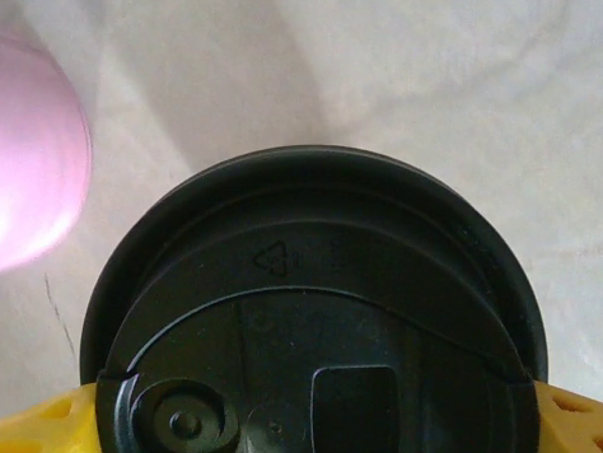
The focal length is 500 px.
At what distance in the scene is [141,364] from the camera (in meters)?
0.082

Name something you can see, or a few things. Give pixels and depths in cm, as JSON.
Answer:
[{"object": "takeout coffee", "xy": [318, 355], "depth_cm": 8.1}]

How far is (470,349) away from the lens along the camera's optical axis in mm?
79

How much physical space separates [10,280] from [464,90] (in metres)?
0.212

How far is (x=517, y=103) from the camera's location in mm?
203

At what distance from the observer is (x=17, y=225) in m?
0.171

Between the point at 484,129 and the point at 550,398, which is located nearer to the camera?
the point at 550,398

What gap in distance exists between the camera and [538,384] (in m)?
0.086

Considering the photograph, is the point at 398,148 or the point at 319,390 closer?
the point at 319,390

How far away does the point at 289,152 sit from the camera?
0.093 meters

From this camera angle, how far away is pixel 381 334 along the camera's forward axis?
80mm

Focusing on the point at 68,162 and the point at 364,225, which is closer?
the point at 364,225

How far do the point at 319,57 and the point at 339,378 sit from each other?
0.153m

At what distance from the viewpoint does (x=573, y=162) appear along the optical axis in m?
0.206

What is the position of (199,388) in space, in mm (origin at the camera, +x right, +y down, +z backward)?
(-17, 27, -82)

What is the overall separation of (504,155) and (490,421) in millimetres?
150

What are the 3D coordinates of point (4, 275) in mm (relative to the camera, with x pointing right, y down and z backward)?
(-131, 22, -220)

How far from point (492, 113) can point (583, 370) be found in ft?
0.397
